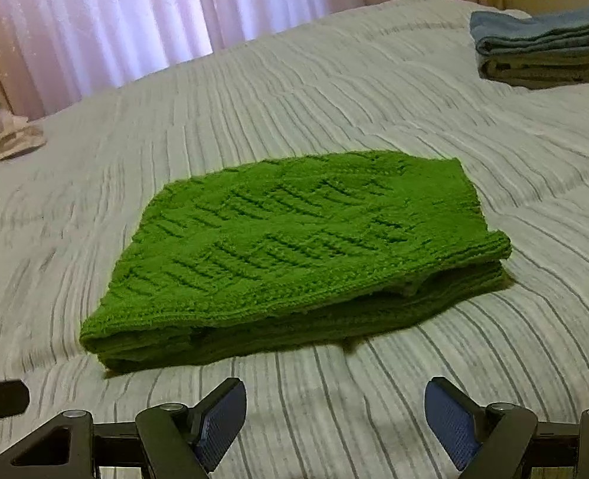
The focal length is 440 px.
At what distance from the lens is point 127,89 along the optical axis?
1.277 meters

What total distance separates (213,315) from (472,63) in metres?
0.721

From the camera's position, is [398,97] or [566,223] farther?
[398,97]

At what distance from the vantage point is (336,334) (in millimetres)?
257

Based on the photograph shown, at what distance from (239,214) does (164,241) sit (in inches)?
2.67

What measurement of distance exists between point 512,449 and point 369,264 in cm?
20.0

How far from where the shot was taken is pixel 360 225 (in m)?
0.309

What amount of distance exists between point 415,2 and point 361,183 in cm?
114.5

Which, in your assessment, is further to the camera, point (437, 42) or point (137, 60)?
point (137, 60)

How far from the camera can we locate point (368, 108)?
0.654m

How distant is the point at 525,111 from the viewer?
21.48 inches

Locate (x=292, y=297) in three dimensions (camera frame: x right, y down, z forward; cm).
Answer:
(-0.1, 3.4, 25.9)

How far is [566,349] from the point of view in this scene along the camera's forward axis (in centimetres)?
20.2

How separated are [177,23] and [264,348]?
6.115 ft

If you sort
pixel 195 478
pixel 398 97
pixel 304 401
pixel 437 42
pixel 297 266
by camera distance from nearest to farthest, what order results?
pixel 195 478 < pixel 304 401 < pixel 297 266 < pixel 398 97 < pixel 437 42

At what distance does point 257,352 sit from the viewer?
26.7 cm

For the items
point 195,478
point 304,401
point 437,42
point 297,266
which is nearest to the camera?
point 195,478

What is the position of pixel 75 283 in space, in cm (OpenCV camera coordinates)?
(-24.7, 4.4, 45.0)

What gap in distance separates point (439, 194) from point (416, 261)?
9.0 centimetres

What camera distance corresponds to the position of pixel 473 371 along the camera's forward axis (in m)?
0.209

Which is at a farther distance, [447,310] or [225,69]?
[225,69]

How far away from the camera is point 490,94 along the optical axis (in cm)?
60.8

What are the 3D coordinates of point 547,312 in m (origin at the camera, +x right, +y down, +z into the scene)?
(0.145, 0.040, 0.221)
